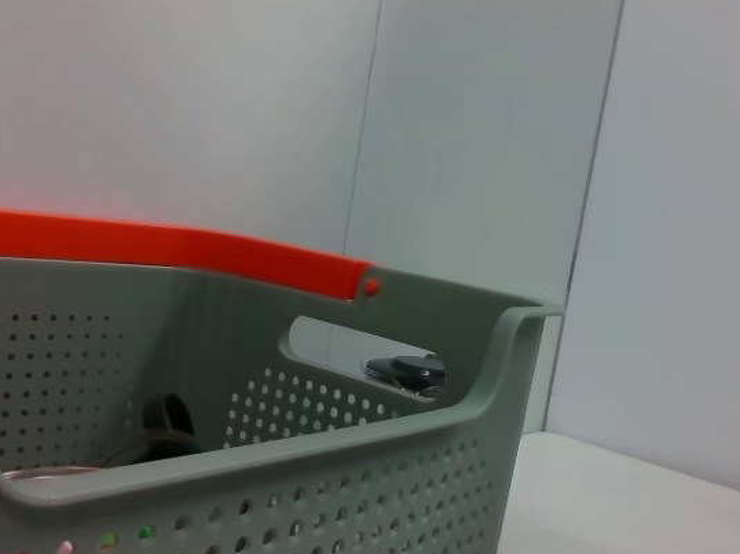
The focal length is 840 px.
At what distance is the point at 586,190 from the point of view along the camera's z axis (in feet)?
3.05

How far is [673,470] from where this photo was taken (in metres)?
0.87

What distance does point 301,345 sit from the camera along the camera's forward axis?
2.032 ft

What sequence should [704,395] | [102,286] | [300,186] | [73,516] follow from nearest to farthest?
1. [73,516]
2. [102,286]
3. [300,186]
4. [704,395]

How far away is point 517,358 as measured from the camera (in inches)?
13.31

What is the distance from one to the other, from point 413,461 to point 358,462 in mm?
34

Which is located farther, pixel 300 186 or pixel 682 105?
pixel 682 105

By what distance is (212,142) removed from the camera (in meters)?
0.52

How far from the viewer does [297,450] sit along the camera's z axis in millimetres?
225

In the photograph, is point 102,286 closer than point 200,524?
No

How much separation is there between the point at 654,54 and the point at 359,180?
1.419ft

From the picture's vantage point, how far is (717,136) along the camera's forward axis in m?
0.86

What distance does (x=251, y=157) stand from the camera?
21.47 inches

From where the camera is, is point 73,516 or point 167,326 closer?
point 73,516

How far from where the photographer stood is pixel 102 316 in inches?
18.32

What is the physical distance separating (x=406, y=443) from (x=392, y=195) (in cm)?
40.5

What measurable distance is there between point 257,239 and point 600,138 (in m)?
0.55

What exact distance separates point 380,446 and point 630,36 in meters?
0.76

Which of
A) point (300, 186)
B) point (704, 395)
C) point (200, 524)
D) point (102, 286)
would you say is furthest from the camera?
point (704, 395)

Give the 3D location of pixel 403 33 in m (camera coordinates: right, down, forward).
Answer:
(0.025, -0.184, 0.636)

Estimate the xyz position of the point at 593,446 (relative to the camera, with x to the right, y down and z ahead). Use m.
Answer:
(0.244, 0.185, 0.919)

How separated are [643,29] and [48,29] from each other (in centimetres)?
66.4

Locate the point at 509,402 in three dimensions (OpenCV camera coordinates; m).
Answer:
(0.057, 0.051, 0.342)
